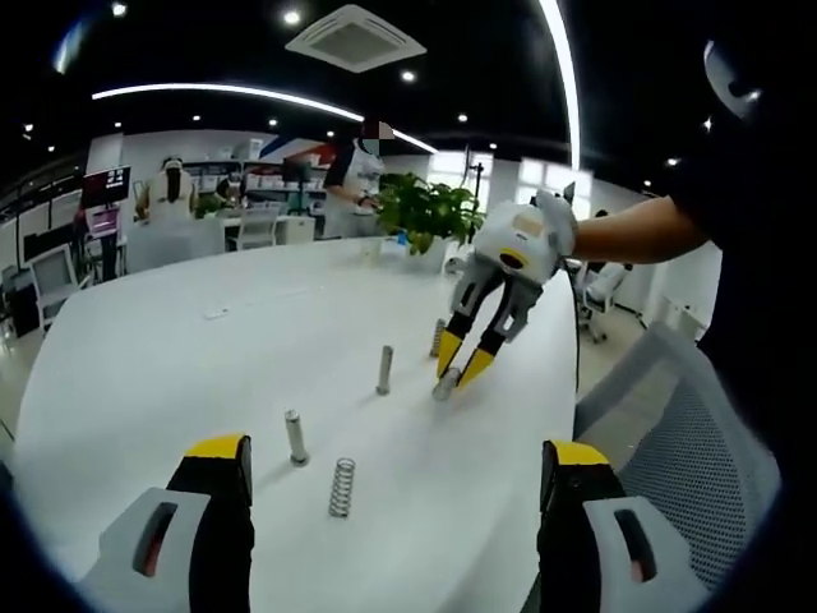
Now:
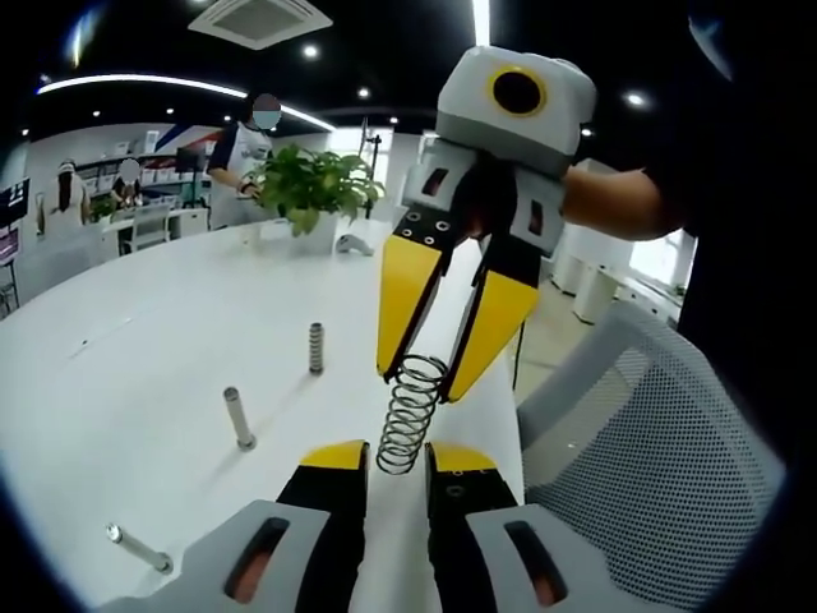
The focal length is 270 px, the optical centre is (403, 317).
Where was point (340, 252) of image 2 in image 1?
[448, 272]
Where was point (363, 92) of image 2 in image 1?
[462, 117]
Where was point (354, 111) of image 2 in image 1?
[454, 135]
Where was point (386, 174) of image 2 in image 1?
[487, 198]
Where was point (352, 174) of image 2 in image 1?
[462, 205]
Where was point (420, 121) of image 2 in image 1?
[519, 149]
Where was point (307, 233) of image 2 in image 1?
[421, 252]
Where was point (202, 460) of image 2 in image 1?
[348, 396]
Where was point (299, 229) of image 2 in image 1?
[415, 249]
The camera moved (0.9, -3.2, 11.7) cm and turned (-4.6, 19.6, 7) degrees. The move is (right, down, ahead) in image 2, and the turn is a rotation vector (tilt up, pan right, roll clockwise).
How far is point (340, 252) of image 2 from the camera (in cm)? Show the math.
Match in image 1: (448, 272)
Lens distortion: small
With the camera's turn undone = (448, 272) rotated by (4.6, -19.6, -7) degrees = (347, 249)
Parallax in x = 347 − 340 = 7 px, too small to triangulate
Depth by eye ≈ 80.4 cm
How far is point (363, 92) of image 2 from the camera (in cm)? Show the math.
Match in image 1: (462, 117)
Lens distortion: too large to triangulate
Depth by eye ≈ 327.3 cm
